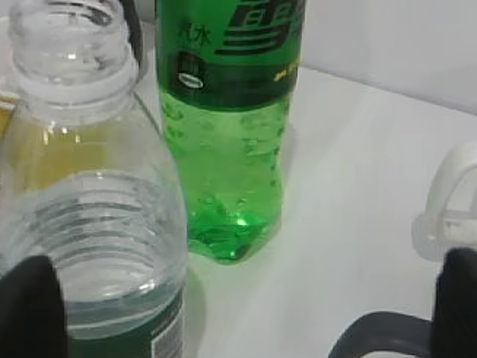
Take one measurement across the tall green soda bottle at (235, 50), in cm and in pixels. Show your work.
Real span ≈ 5.6 cm
Edges: (156, 50), (299, 50)
Span in the image = 299 - 156 = 143 px
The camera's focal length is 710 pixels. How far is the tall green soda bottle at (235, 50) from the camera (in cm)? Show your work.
Distance = focal length × real span / span in the image = 710 × 5.6 / 143 = 27.8 cm
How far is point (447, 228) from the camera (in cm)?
32.6
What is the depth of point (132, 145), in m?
0.20
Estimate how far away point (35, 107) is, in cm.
18.3
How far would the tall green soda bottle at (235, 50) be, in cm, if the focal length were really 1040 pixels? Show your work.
Distance = focal length × real span / span in the image = 1040 × 5.6 / 143 = 40.7 cm
